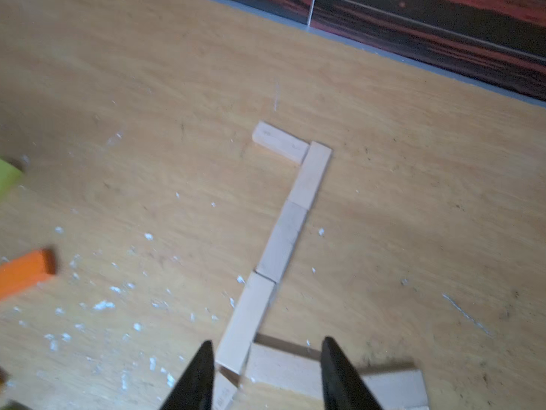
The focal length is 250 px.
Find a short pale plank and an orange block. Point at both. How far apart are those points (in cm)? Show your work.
Short pale plank: at (306, 185), depth ≈ 31.8 cm
Orange block: at (32, 269), depth ≈ 26.5 cm
Difference in the image plane ≈ 31.2 cm
Depth difference = 31.8 − 26.5 = 5.3 cm
Total distance = √(difference in the image plane² + depth difference²) = √(31.2² + 5.3²) = 31.6 cm
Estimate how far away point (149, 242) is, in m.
0.29
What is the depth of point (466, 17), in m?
0.37
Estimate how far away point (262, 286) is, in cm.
27.4
